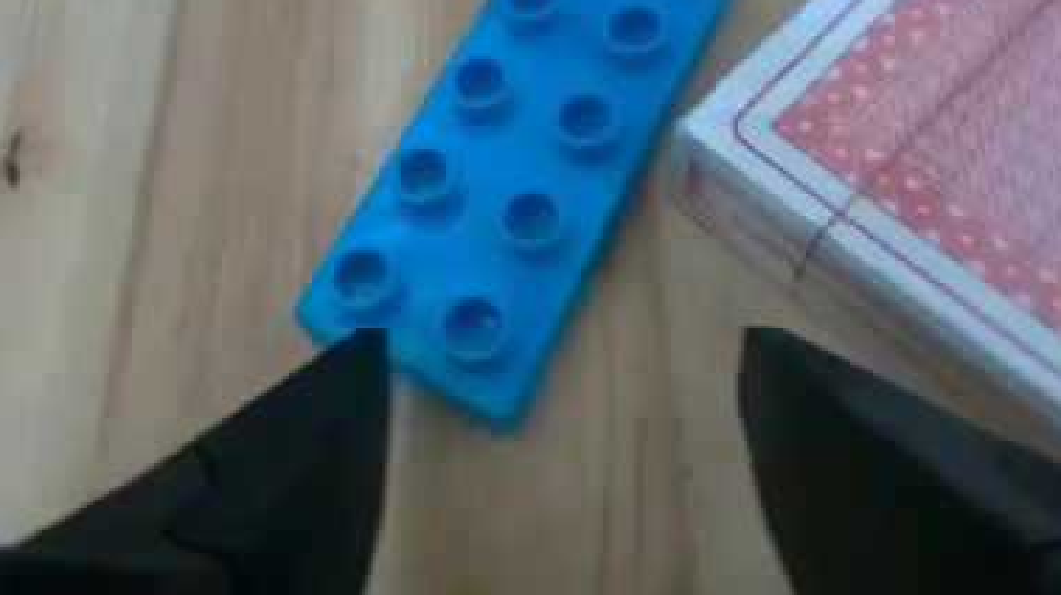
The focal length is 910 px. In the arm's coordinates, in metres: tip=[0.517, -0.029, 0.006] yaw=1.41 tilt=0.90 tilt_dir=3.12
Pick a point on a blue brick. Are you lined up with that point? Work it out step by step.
Blue brick: pixel (470, 245)
Spot straight below the gripper: (587, 395)
Offset right in the picture: about -0.013 m
Offset up in the picture: about 0.016 m
Picture right, in the arm's axes = (cos(yaw), sin(yaw)) = (cos(1.41), sin(1.41)) = (0.160, 0.987)
Picture up, in the arm's axes = (-sin(yaw), cos(yaw)) = (-0.987, 0.160)
Move = offset right * picture right + offset up * picture up = -0.013 * (0.160, 0.987) + 0.016 * (-0.987, 0.160) = (-0.018, -0.010) m
Goal = tip + move = (0.517, -0.029) + (-0.018, -0.010) = (0.499, -0.039) m
Length of the move = sqrt((-0.018)^2 + (-0.010)^2) = 0.021 m
Lined up (within 0.02 m)? 0.021 >= 0.02, so no
